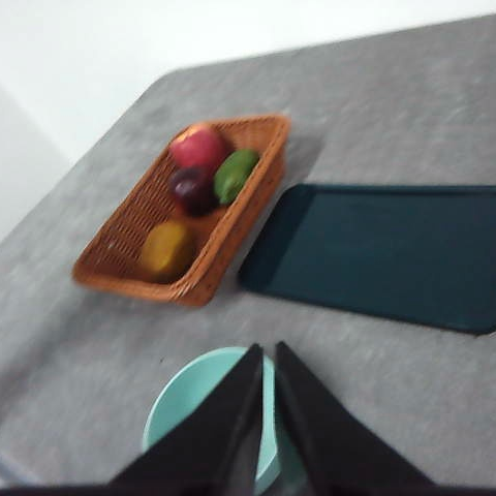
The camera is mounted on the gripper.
width (the dark purple fruit near (190, 183))	50mm.
point-to-point distance the green fruit near (231, 175)–the dark purple fruit near (190, 183)	54mm.
